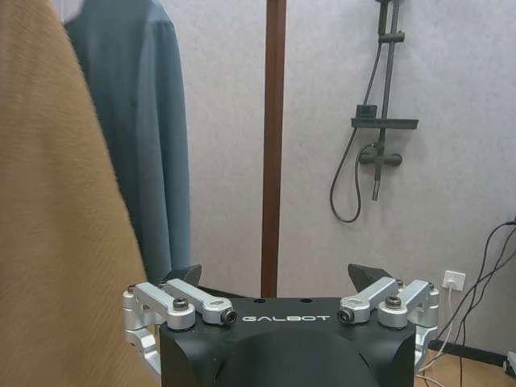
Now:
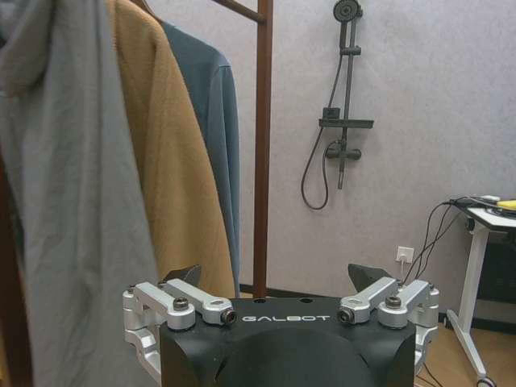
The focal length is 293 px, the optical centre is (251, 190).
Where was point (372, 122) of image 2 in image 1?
[416, 121]
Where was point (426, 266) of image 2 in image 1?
[481, 298]
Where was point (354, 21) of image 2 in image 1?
[397, 1]
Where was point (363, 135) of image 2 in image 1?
[405, 137]
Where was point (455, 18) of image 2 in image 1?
out of view
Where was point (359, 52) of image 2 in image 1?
[402, 39]
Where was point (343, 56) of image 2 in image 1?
[383, 43]
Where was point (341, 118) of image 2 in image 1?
[378, 118]
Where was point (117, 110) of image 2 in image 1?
out of view
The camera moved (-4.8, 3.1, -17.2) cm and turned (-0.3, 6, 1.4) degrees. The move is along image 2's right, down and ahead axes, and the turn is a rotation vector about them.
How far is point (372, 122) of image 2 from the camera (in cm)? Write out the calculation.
Match in image 1: (416, 121)
Lens distortion: small
With the camera's turn undone = (416, 121) rotated by (0.3, -6, -1.4) degrees = (376, 119)
Disparity in x = 376 - 372 = 4 px, too small to triangulate
Depth by eye: about 140.5 cm
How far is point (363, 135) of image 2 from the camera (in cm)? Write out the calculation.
Match in image 1: (405, 137)
Lens distortion: small
With the camera's turn undone = (405, 137) rotated by (0.3, -6, -1.4) degrees = (367, 135)
Disparity in x = 367 - 363 = 4 px, too small to triangulate
Depth by eye: about 151.3 cm
